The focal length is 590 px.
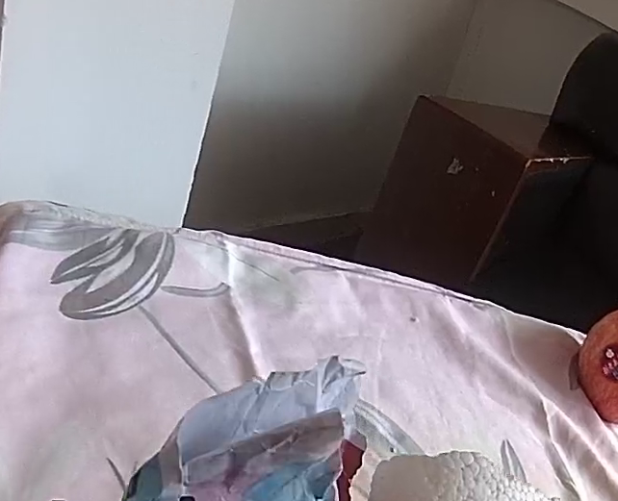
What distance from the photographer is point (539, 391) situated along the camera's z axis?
37.7cm

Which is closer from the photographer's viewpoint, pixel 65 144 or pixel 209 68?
pixel 65 144

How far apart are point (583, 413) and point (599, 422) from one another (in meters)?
0.016

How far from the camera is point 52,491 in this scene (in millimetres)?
194

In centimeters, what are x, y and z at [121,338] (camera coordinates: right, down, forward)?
(-9.3, 4.4, 28.3)

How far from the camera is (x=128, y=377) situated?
26.3 cm

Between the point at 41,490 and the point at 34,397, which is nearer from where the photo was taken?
the point at 41,490

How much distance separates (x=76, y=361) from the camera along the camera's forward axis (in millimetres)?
258

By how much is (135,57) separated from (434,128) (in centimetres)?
40.1

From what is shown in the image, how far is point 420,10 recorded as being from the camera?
51.97 inches

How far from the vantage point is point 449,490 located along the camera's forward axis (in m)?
0.150

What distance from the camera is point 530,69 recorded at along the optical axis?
1.413 metres

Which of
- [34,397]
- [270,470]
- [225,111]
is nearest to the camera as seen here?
[270,470]

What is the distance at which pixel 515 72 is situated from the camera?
1452 mm

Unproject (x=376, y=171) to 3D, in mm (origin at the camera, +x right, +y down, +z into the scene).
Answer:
(186, -210, 1570)

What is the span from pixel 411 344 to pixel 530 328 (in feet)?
0.404

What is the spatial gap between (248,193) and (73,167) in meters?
0.650
